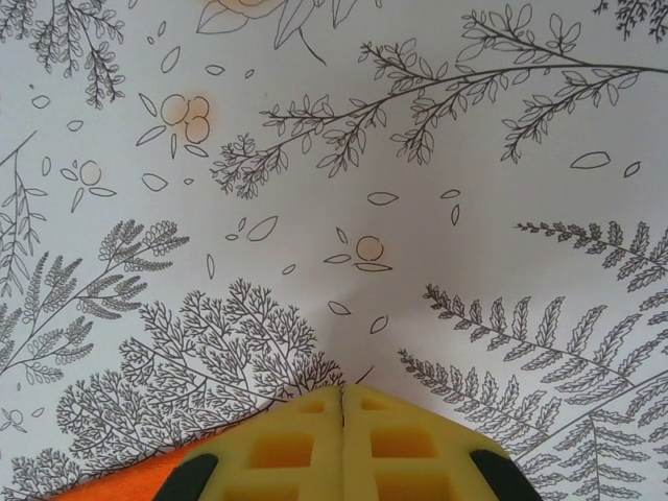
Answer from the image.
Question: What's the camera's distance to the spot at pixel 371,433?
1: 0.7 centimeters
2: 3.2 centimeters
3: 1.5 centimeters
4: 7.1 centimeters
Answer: 4

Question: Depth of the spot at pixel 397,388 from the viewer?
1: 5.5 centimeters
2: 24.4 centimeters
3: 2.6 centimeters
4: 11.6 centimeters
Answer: 4

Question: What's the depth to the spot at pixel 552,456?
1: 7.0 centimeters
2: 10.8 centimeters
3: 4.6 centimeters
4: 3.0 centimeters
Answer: 2

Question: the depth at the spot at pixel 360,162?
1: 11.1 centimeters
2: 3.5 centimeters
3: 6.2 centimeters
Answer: 1

